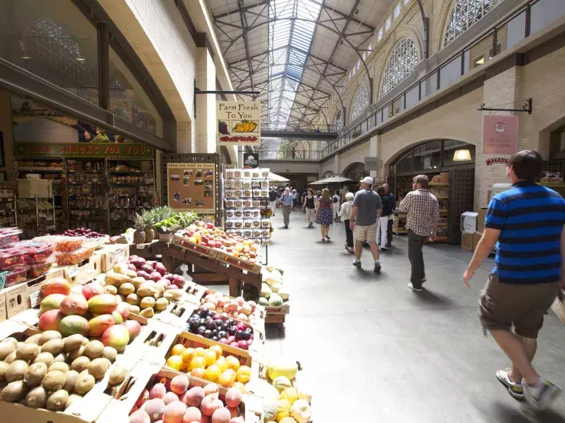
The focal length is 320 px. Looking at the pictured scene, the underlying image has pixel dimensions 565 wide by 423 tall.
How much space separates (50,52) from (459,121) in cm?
1000

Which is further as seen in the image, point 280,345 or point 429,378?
point 280,345

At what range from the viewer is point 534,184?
222 centimetres

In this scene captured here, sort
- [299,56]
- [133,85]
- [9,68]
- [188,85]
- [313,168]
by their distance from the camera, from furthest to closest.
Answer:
[313,168], [299,56], [188,85], [133,85], [9,68]

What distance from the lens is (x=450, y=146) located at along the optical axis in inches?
433

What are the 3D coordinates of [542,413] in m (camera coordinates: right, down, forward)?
(1.86, 1.45, 2.21)

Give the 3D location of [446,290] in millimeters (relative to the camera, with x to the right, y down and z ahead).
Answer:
(2563, 1238, 4894)

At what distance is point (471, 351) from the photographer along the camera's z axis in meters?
3.10

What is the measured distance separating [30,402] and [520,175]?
300 centimetres

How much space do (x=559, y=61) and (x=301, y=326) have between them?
7.58 metres

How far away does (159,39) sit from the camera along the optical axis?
4873mm

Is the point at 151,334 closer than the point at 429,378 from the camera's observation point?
Yes

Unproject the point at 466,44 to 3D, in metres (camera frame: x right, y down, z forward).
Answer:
(5.82, -5.28, 9.90)

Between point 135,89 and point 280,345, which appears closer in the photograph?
point 280,345

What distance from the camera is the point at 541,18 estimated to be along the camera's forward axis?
671 cm

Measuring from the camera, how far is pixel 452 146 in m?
10.8

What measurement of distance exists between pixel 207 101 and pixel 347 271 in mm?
5196

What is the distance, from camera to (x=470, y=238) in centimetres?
810

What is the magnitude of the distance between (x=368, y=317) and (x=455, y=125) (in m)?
8.25

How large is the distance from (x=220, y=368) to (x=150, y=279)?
3.66ft

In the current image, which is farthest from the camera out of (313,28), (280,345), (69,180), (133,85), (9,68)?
(313,28)

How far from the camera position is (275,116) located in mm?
44271

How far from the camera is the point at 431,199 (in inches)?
185
